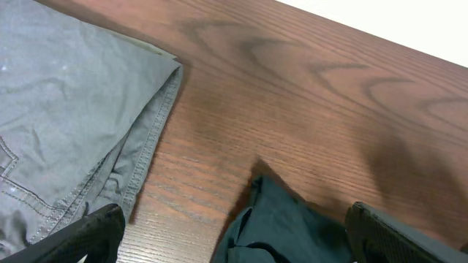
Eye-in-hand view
Question: Still short of the black fabric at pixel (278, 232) after the jaws advance 10 cm straight ahead? (Y/N)
Answer: Y.

Question: From what the wrist cam shows, up or down to be dead-on the black fabric?
Answer: That's a move down.

Question: For alignment with the black fabric, what lateral step should the arm take?
Answer: Just about 5.5 cm to the right.

